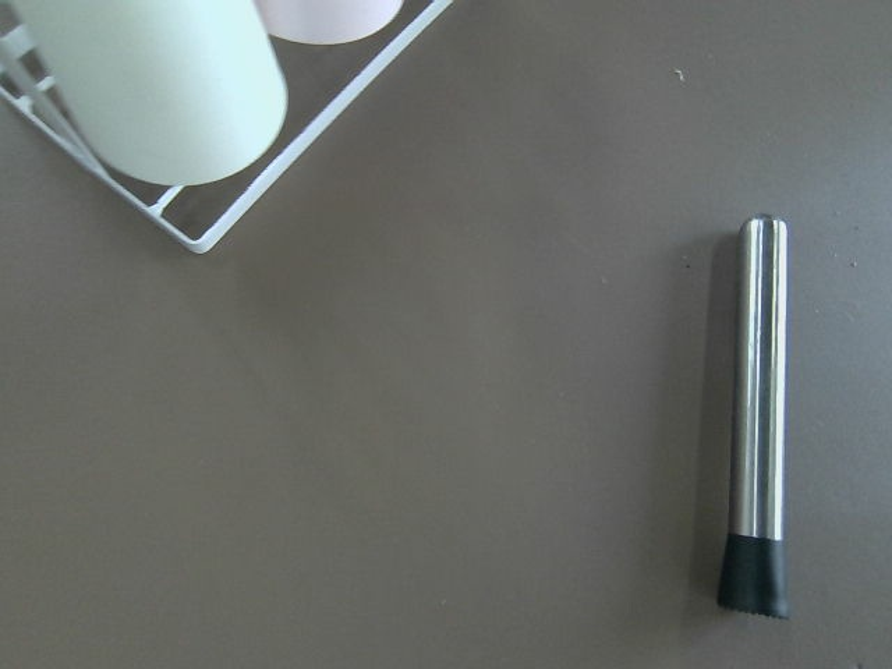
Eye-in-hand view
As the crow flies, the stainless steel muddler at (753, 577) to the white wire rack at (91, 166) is 37 cm.
